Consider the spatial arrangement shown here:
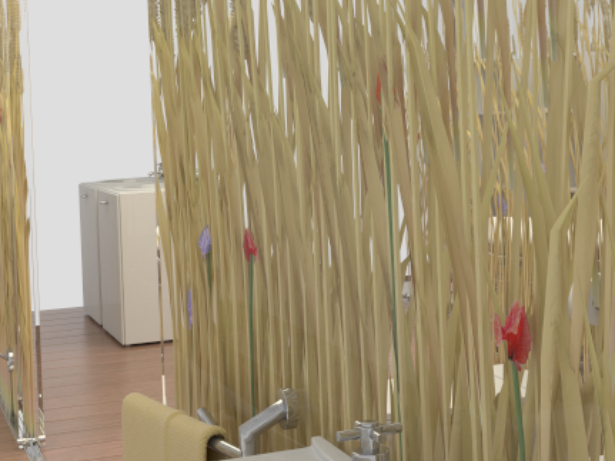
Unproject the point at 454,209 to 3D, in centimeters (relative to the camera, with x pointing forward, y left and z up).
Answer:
(104, -12, 2)

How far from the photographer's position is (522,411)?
3.10 feet

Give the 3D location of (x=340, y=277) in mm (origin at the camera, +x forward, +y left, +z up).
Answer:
(1321, -35, -48)

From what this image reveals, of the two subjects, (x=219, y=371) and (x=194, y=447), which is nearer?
(x=194, y=447)

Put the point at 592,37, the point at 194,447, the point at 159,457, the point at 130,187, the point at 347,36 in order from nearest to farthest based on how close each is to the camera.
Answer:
1. the point at 592,37
2. the point at 347,36
3. the point at 194,447
4. the point at 159,457
5. the point at 130,187

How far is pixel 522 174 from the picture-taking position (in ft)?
3.00

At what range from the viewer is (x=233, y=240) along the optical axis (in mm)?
1728

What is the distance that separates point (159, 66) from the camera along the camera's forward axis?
2.12 m

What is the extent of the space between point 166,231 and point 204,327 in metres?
0.28

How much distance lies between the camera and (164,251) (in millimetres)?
2163

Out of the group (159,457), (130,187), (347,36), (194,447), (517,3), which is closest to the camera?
(517,3)

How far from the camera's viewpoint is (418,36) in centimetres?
108

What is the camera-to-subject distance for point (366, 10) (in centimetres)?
120

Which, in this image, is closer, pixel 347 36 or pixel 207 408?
pixel 347 36

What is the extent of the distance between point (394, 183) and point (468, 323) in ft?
0.61

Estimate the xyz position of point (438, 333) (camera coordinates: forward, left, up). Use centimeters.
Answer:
(109, -11, -9)

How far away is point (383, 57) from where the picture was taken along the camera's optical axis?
3.82 ft

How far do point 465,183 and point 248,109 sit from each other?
0.64 meters

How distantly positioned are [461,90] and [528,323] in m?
0.20

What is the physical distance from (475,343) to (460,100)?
0.20 metres

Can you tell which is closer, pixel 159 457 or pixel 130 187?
pixel 159 457

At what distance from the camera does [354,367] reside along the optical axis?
1.30 m

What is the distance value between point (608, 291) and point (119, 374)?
17.8 feet
